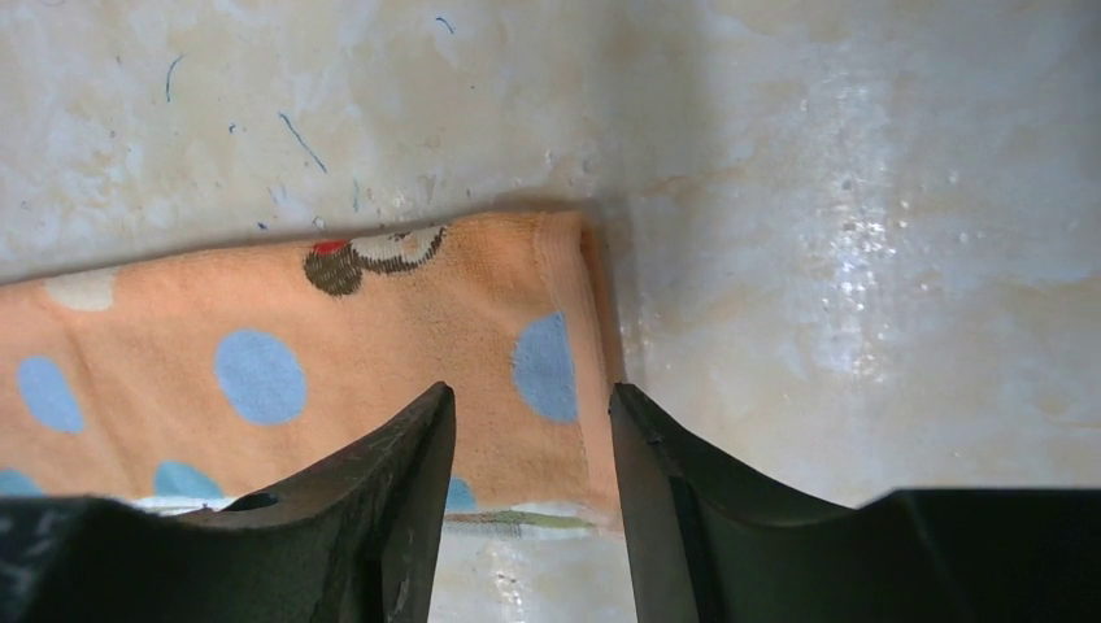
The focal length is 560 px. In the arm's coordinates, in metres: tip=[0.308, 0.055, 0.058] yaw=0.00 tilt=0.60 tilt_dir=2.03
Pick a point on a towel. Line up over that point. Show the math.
Towel: at (204, 366)
Going straight down, the gripper lands at: (570, 342)
Gap right in the image ≈ -0.160 m
Gap up in the image ≈ -0.032 m
Image right, in the arm's axes = (cos(yaw), sin(yaw)) = (cos(0.00), sin(0.00)) = (1.000, 0.000)
Image up, in the arm's axes = (-sin(yaw), cos(yaw)) = (0.000, 1.000)
Move = gap right × image right + gap up × image up = -0.160 × (1.000, 0.000) + (-0.032) × (0.000, 1.000) = (-0.160, -0.032) m
Target = tip + move = (0.308, 0.055) + (-0.160, -0.032) = (0.148, 0.023) m
Length of the move = √((-0.160)² + (-0.032)²) = 0.163 m
Already lined up (within 0.02 m)? 0.163 ≥ 0.02, so no
